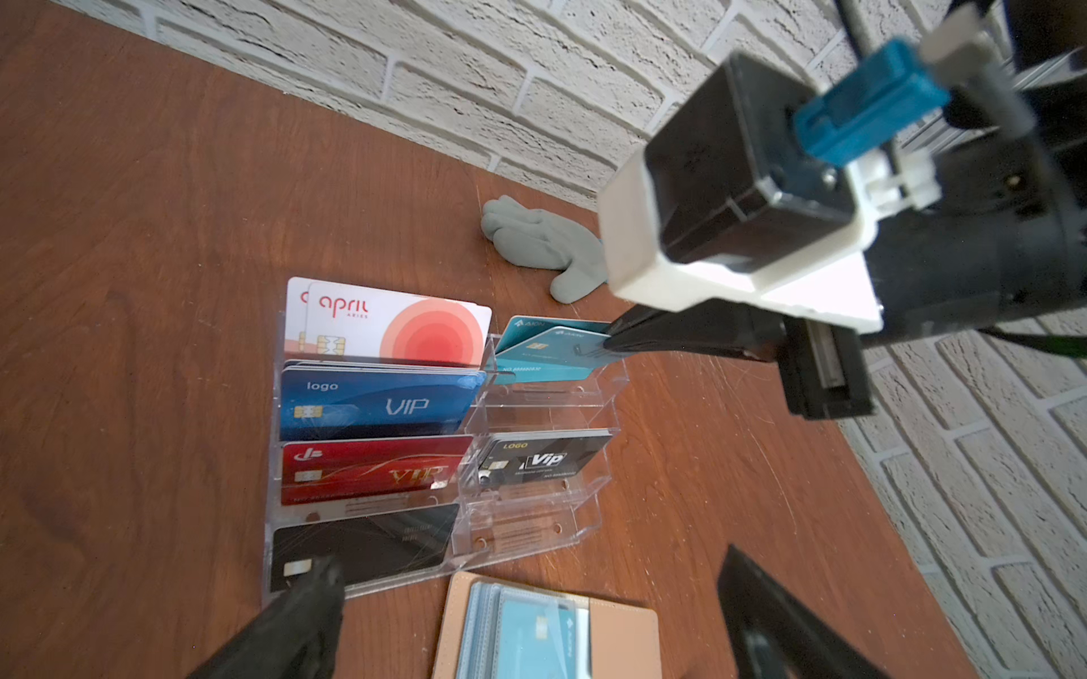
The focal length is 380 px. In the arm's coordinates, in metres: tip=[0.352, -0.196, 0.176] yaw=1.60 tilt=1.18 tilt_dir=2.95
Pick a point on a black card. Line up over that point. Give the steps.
Black card: pixel (394, 543)
Where the gripper would land: (391, 627)
Error right in the image ≈ -0.012 m
Error up in the image ≈ 0.032 m
Image right, in the arm's axes = (cos(yaw), sin(yaw)) = (cos(1.60), sin(1.60)) = (-0.029, 1.000)
Image up, in the arm's axes = (-sin(yaw), cos(yaw)) = (-1.000, -0.029)
Move = error right × image right + error up × image up = -0.012 × (-0.029, 1.000) + 0.032 × (-1.000, -0.029) = (-0.032, -0.013) m
Goal = tip + move = (0.352, -0.196) + (-0.032, -0.013) = (0.320, -0.209) m
Distance to move = √((-0.032)² + (-0.013)²) = 0.035 m
Lined up before the move (within 0.02 m)? 0.035 ≥ 0.02, so no
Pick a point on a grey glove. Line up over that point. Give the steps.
Grey glove: pixel (538, 239)
Where the gripper would land: (391, 627)
Error right in the image ≈ 0.083 m
Error up in the image ≈ 0.336 m
Image right, in the arm's axes = (cos(yaw), sin(yaw)) = (cos(1.60), sin(1.60)) = (-0.029, 1.000)
Image up, in the arm's axes = (-sin(yaw), cos(yaw)) = (-1.000, -0.029)
Move = error right × image right + error up × image up = 0.083 × (-0.029, 1.000) + 0.336 × (-1.000, -0.029) = (-0.338, 0.073) m
Goal = tip + move = (0.352, -0.196) + (-0.338, 0.073) = (0.014, -0.123) m
Distance to move = √((-0.338)² + 0.073²) = 0.346 m
Lined up before the move (within 0.02 m)? 0.346 ≥ 0.02, so no
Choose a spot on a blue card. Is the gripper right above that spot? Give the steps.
Blue card: pixel (337, 404)
Where the gripper would land: (391, 627)
Error right in the image ≈ -0.056 m
Error up in the image ≈ 0.075 m
Image right, in the arm's axes = (cos(yaw), sin(yaw)) = (cos(1.60), sin(1.60)) = (-0.029, 1.000)
Image up, in the arm's axes = (-sin(yaw), cos(yaw)) = (-1.000, -0.029)
Move = error right × image right + error up × image up = -0.056 × (-0.029, 1.000) + 0.075 × (-1.000, -0.029) = (-0.073, -0.058) m
Goal = tip + move = (0.352, -0.196) + (-0.073, -0.058) = (0.279, -0.254) m
Distance to move = √((-0.073)² + (-0.058)²) = 0.093 m
Lined up (within 0.02 m)? 0.093 ≥ 0.02, so no
